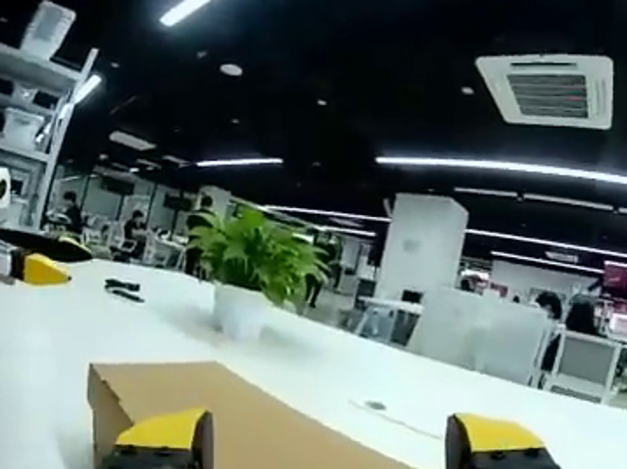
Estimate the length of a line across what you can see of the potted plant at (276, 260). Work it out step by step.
Actual size ≈ 27.4 cm
Edges: (212, 280), (313, 250)
Apparent size = √((313 − 212)² + (280 − 250)²) = 105 px
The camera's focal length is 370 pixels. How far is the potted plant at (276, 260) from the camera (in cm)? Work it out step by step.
Depth = focal length × actual size / apparent size = 370 × 27.4 / 105 = 96.6 cm
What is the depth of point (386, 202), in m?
6.001
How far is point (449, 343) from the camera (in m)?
1.212
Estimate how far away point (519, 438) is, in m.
0.081
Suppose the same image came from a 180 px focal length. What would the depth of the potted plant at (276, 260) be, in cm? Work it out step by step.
Depth = focal length × actual size / apparent size = 180 × 27.4 / 105 = 47.0 cm
